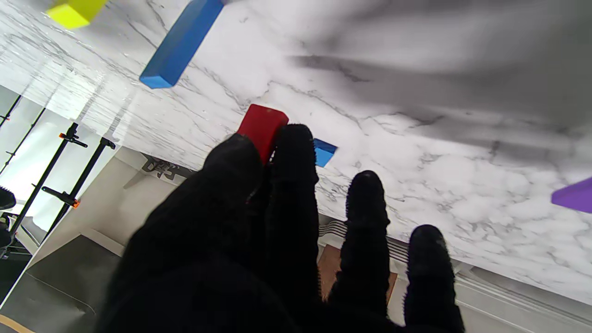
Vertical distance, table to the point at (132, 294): 4.0 inches
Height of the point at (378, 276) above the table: 3.1 inches
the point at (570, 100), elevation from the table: 0.0 inches
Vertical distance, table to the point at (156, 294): 3.9 inches
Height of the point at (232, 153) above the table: 2.4 inches
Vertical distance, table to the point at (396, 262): 1.6 inches
